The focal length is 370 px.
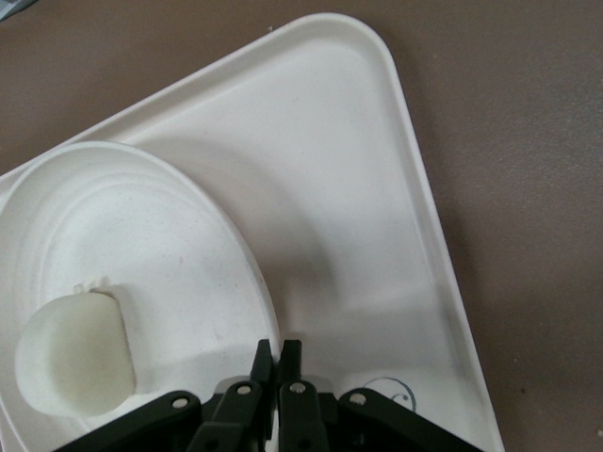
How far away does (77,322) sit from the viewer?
18.2cm

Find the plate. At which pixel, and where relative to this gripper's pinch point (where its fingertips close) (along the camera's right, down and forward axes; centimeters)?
[170, 254], offset (-5.9, -4.6, 2.6)

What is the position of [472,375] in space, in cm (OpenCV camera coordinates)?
(6.8, 5.9, 14.5)

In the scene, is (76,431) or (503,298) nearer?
(503,298)

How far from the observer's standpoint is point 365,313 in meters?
0.160

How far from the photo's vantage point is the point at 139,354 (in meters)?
0.203

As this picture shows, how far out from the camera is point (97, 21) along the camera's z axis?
0.215 m

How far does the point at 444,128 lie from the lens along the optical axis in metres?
0.151

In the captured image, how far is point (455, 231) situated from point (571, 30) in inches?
3.32

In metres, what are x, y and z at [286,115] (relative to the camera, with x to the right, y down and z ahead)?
(-0.008, -0.051, 0.167)

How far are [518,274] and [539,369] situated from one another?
0.124 ft

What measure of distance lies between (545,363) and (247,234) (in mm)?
137

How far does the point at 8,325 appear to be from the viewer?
22.1 cm

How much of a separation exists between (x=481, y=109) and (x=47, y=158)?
0.667 feet

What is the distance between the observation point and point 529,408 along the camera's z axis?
0.473ft

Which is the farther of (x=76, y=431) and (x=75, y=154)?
(x=76, y=431)

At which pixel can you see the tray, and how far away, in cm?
[340, 169], 16.0 cm

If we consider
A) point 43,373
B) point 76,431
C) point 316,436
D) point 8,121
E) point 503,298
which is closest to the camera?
point 316,436

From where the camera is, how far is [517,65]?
0.140 metres

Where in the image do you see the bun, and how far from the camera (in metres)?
(76,353), 0.177 metres
